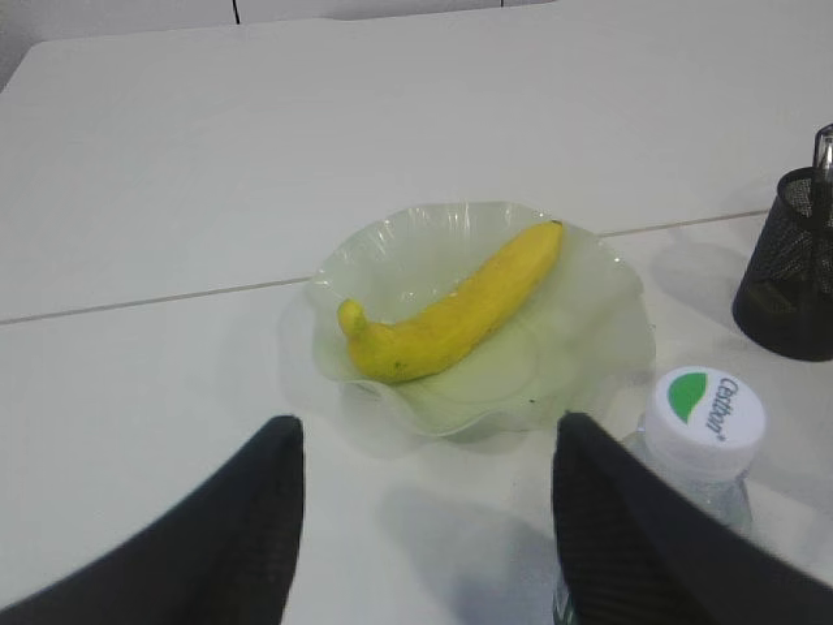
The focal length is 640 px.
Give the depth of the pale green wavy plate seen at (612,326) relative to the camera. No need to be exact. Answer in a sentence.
It's 16 inches away.

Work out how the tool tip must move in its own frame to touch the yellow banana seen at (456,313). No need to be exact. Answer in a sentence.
You'd move 1 inch right, 4 inches down and 11 inches forward.

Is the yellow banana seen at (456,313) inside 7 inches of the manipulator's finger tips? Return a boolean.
false

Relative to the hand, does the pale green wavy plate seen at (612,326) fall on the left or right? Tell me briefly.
Right, that's it.

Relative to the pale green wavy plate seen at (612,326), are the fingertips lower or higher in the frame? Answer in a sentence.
The fingertips are lower in the frame.

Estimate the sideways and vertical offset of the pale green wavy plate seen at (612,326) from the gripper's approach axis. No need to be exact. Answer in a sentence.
Go 5 inches right and 4 inches down.

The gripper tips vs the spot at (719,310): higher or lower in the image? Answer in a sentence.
The gripper tips are lower in the image.

